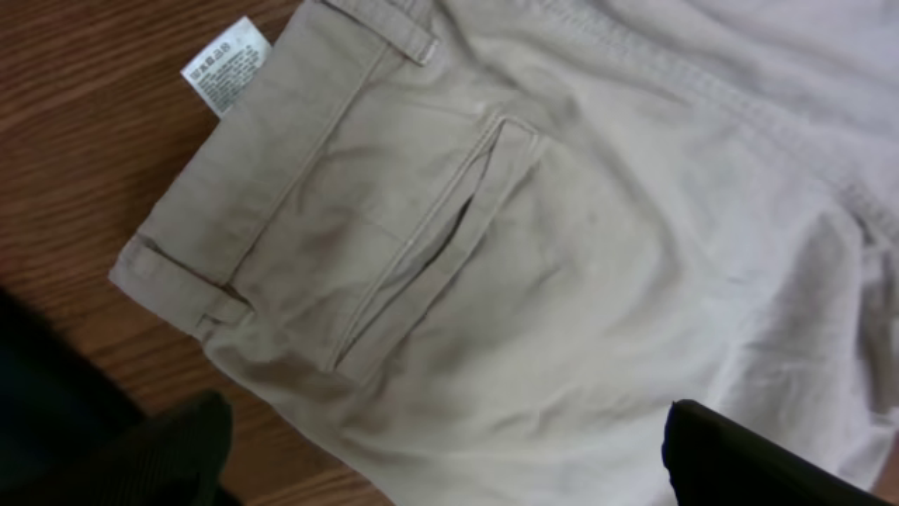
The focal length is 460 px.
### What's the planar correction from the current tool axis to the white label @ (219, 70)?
left: 99 millimetres, up: 57 millimetres

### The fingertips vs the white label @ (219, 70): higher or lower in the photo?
lower

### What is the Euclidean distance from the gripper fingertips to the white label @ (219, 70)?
179 millimetres

